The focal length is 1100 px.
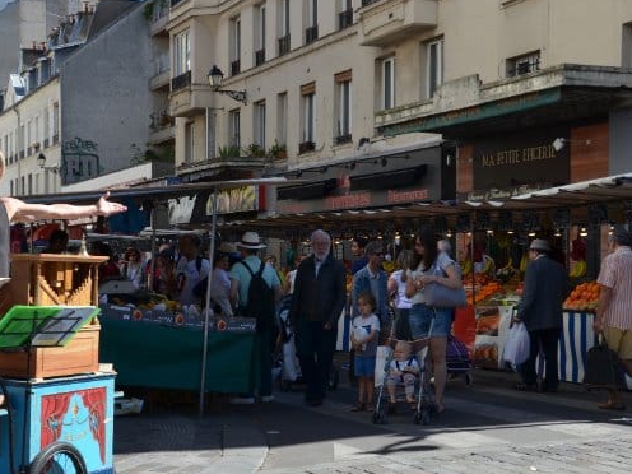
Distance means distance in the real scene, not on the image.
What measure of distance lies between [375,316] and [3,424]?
248 inches

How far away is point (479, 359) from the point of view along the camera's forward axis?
1512 cm

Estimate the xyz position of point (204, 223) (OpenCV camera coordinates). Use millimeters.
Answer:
(-2054, -246, 20260)

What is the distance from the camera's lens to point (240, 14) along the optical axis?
3493cm

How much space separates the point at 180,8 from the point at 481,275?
23010 millimetres

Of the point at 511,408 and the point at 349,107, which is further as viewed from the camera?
the point at 349,107

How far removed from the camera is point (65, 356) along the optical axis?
5777 mm

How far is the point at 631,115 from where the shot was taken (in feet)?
63.2

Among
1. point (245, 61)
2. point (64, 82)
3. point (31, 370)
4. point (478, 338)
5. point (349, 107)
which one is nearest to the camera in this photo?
point (31, 370)

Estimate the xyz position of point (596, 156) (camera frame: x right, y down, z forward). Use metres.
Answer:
(5.03, -1.45, 19.97)

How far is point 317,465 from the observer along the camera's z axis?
817 cm

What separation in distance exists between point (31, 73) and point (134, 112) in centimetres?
1146

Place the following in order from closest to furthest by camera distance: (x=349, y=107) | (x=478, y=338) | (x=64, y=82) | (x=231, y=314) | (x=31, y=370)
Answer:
(x=31, y=370), (x=231, y=314), (x=478, y=338), (x=349, y=107), (x=64, y=82)

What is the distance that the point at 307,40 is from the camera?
30.5m

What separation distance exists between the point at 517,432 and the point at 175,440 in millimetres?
3023

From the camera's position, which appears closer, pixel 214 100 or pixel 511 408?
pixel 511 408

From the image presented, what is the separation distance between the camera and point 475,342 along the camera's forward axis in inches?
601

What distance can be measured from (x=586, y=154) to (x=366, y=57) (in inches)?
330

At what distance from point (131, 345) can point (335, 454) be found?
286 centimetres

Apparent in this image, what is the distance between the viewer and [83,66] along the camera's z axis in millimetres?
51958

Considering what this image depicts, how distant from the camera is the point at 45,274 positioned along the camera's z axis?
233 inches

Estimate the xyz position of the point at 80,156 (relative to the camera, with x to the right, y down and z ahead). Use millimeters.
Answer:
(-11228, -3865, 52446)

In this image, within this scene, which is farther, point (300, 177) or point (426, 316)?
point (300, 177)
